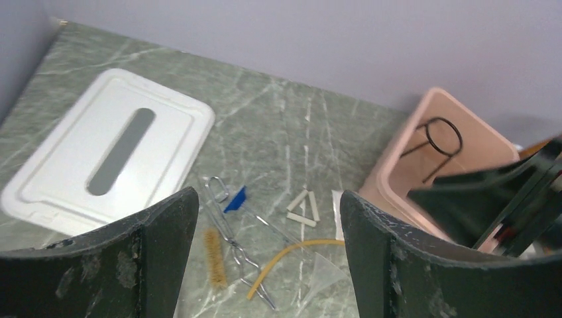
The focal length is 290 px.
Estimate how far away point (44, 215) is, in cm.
39.9
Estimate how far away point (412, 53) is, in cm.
56.5
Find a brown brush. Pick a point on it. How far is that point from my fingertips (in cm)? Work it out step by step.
Where the fingertips would meet: pixel (268, 194), depth ≈ 14.9 cm
Brown brush: pixel (215, 265), depth ≈ 42.6 cm
Forward = object depth − fingertip depth = 42.6 − 14.9 = 27.7 cm
Right of the fingertips ≈ -9.0 cm
Down from the fingertips ≈ 13.9 cm
Total distance = √(forward² + right² + down²) = √(27.7² + (-9.0)² + 13.9²) = 32.3 cm
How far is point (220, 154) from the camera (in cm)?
52.6
